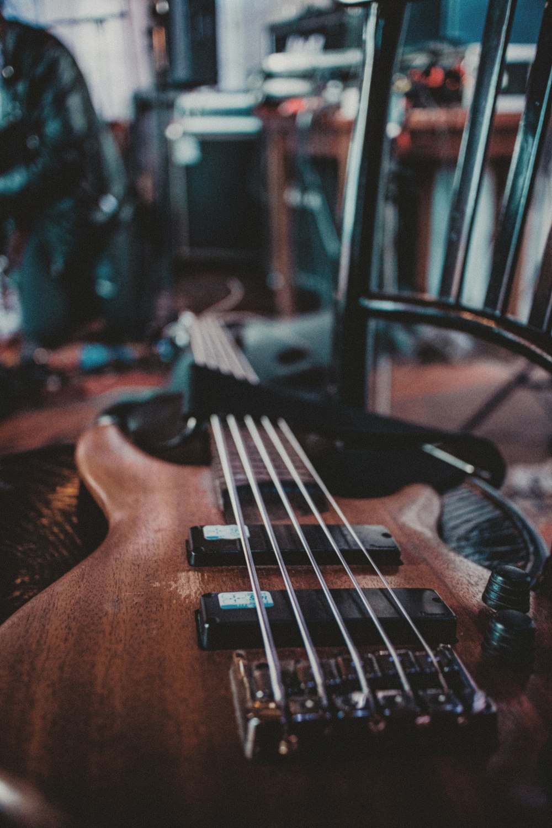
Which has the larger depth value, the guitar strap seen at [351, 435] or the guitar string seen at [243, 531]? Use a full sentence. Of the guitar strap seen at [351, 435] and the guitar string seen at [243, 531], the more distant from the viewpoint is the guitar strap.
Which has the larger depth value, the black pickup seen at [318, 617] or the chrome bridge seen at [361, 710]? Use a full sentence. Of the black pickup seen at [318, 617] and the chrome bridge seen at [361, 710], the more distant from the viewpoint is the black pickup.
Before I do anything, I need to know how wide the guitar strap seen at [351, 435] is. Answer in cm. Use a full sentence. In reality, the guitar strap seen at [351, 435] is 5.6 cm wide.
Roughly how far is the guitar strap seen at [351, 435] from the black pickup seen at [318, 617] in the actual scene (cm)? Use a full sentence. The distance from the guitar strap seen at [351, 435] to the black pickup seen at [318, 617] is 21.7 cm.
